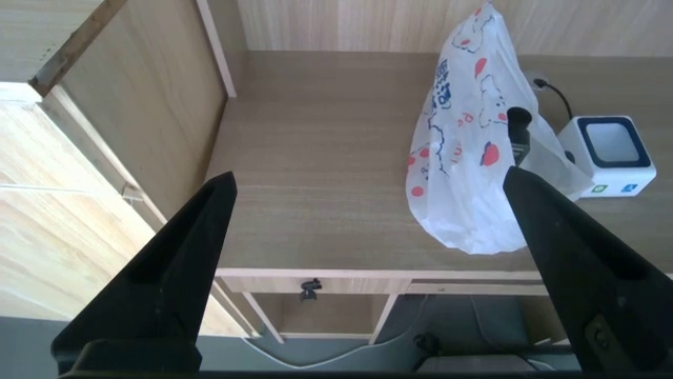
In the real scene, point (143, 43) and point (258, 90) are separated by 264 millimeters, point to point.
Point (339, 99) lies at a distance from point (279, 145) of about 151 millimeters.
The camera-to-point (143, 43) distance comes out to 395 millimeters.
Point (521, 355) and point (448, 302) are 250 millimeters apart.
